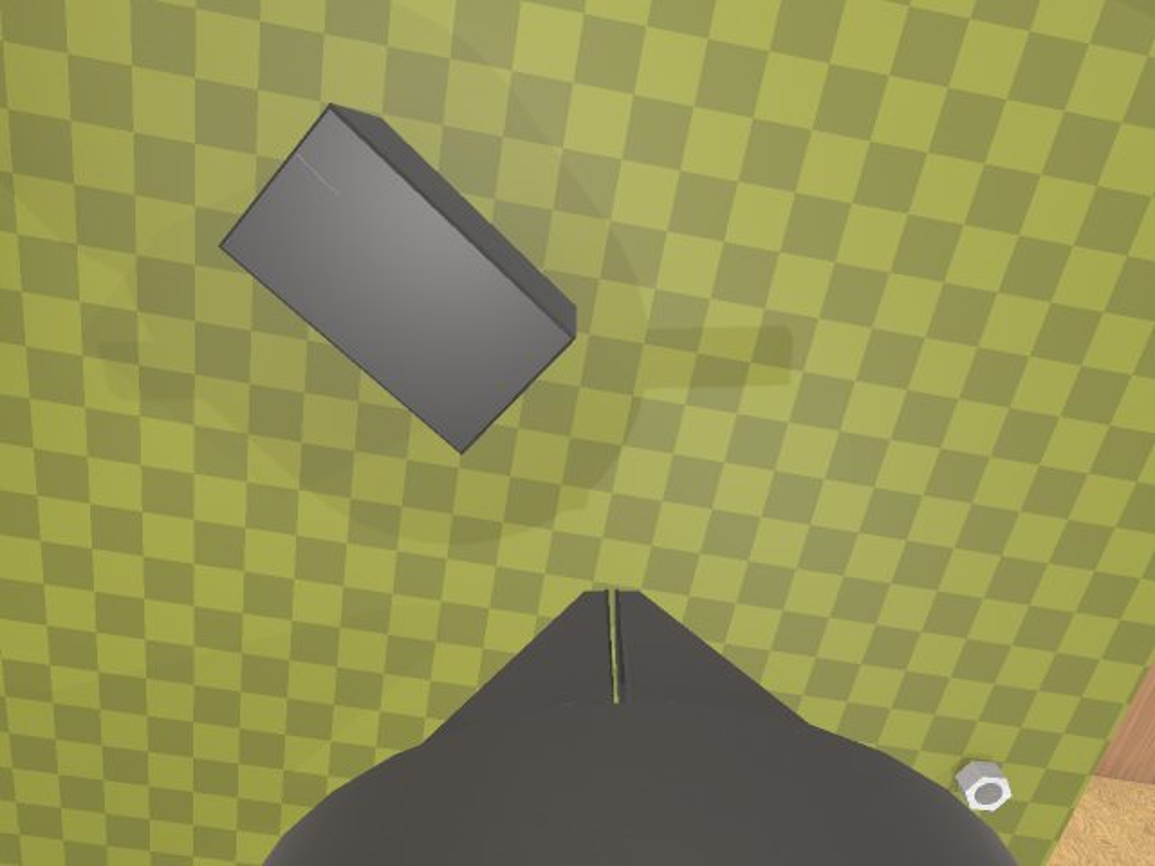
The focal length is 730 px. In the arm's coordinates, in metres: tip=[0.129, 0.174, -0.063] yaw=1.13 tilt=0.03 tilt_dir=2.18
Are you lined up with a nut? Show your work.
Nut: at (982, 785)
Where the gripper would land: (605, 539)
Offset right in the image ~ 0.089 m
Offset up in the image ~ -0.067 m
Image right, in the arm's axes = (cos(yaw), sin(yaw)) = (cos(1.13), sin(1.13)) = (0.427, 0.904)
Image up, in the arm's axes = (-sin(yaw), cos(yaw)) = (-0.904, 0.427)
Move = offset right * image right + offset up * image up = 0.089 * (0.427, 0.904) + (-0.067) * (-0.904, 0.427) = (0.099, 0.052) m
New position = tip + move = (0.129, 0.174) + (0.099, 0.052) = (0.228, 0.226) m
Distance to move = sqrt(0.099**2 + 0.052**2) = 0.112 m
Lined up (within 0.02 m)? 0.112 >= 0.02, so no
